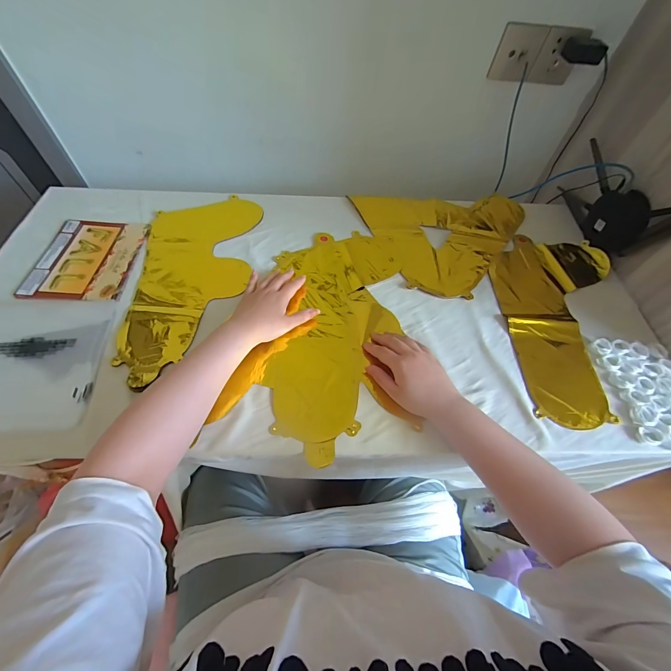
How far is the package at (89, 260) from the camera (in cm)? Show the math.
Edges: (14, 296), (148, 225)
True size ≈ 27.9 cm
Size in pixels = √((148 - 14)² + (296 - 225)²) = 152 px
Focal length ≈ 320 px
Distance from the camera = focal length · true size / size in pixels = 320 · 27.9 / 152 = 58.7 cm
